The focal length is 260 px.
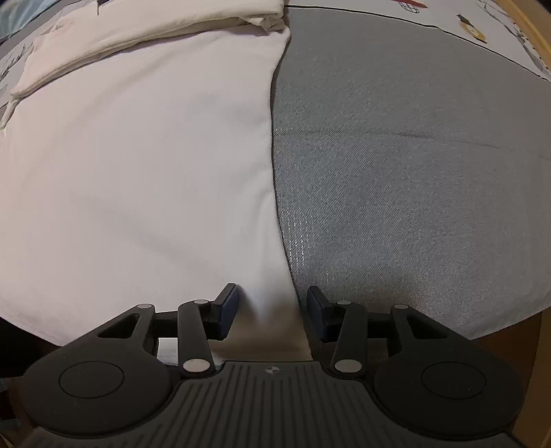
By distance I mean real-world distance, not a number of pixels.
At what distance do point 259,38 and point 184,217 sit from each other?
19.3 cm

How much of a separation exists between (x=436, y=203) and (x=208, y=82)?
221 millimetres

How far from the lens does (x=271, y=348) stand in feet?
0.524

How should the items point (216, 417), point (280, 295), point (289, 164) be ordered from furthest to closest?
point (289, 164), point (280, 295), point (216, 417)

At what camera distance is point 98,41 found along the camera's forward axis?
0.198 meters

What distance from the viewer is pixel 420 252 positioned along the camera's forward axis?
173 millimetres

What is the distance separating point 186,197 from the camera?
0.181 m

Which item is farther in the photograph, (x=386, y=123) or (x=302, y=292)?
(x=386, y=123)

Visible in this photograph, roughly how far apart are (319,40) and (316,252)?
222mm

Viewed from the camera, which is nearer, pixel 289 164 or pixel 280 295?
pixel 280 295

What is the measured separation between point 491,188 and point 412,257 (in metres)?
0.126

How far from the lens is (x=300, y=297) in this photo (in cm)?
16.5

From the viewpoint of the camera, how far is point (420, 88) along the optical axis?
203 millimetres

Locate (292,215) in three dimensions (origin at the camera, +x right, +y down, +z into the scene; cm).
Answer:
(1.3, -1.1, 17.9)

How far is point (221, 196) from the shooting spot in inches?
7.10

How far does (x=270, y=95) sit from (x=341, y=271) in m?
0.155

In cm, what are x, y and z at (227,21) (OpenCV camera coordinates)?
(-4.8, -22.0, 20.2)

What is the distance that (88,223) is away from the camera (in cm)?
17.9

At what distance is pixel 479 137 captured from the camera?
0.635 feet

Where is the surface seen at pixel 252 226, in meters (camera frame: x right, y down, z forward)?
(-0.014, -0.003, 0.174)

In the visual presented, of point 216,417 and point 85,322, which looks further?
point 85,322

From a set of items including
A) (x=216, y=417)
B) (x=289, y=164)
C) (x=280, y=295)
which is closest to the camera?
(x=216, y=417)

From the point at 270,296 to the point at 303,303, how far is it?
0.89 inches
